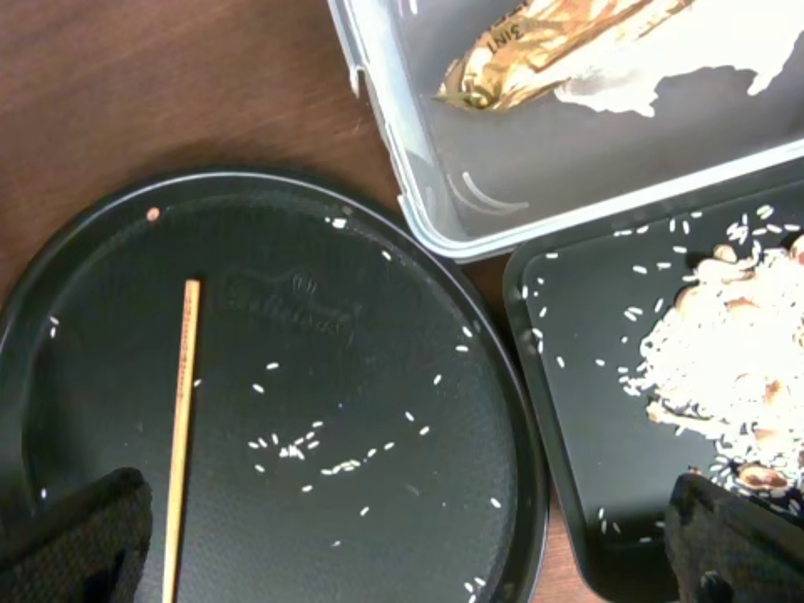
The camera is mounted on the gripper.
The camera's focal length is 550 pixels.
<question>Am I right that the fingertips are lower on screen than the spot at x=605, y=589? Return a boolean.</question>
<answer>false</answer>
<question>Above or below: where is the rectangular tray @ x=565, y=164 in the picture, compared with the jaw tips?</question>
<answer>above</answer>
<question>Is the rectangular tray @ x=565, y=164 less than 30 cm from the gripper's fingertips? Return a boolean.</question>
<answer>true</answer>
